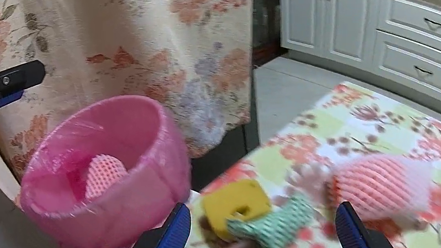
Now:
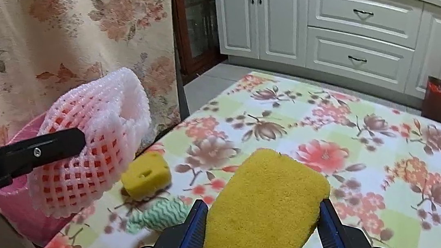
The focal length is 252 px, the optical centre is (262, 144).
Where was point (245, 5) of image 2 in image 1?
[312, 0]
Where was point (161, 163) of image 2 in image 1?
[262, 197]
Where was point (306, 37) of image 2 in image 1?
[373, 41]
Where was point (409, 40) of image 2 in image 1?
out of view
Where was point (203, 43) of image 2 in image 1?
[262, 34]
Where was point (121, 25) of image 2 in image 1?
[195, 7]
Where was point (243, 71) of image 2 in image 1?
[304, 68]
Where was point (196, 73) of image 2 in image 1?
[254, 65]
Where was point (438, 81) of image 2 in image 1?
out of view
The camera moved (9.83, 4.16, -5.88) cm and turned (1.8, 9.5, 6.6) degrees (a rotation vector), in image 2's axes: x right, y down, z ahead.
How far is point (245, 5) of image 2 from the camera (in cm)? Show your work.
Match in image 1: (312, 0)
Lens distortion: too large to triangulate
Depth by eye ≈ 165.2 cm
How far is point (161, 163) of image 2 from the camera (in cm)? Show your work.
Match in image 1: (262, 197)
Lens distortion: too large to triangulate
Depth by eye ≈ 31.5 cm
